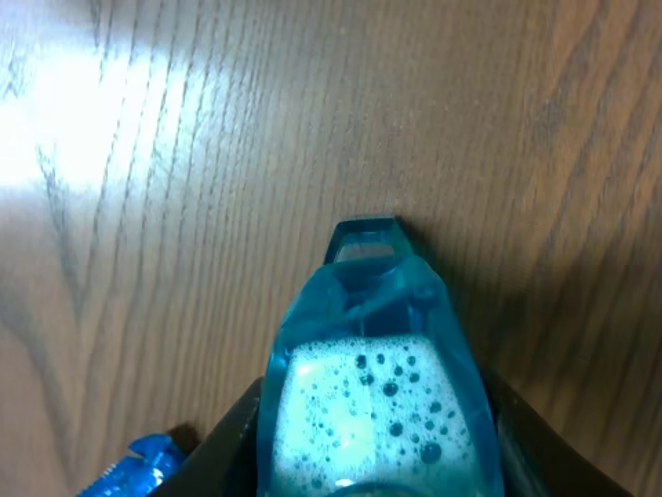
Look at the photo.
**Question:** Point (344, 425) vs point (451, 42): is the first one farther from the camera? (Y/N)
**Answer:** N

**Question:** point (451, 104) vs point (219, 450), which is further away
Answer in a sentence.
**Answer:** Of point (451, 104) and point (219, 450), the more remote from the camera is point (451, 104).

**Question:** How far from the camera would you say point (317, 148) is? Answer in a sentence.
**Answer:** From the look of it, point (317, 148) is 18.5 centimeters from the camera.

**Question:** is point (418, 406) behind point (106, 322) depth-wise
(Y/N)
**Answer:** N

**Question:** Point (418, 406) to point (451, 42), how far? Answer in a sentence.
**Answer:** The straight-line distance between point (418, 406) and point (451, 42) is 15.3 centimeters.

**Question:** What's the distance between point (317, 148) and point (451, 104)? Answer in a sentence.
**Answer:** The distance from point (317, 148) to point (451, 104) is 5.7 centimeters.

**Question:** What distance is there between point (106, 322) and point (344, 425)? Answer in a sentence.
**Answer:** A straight line from point (106, 322) to point (344, 425) would be 17.5 centimeters long.

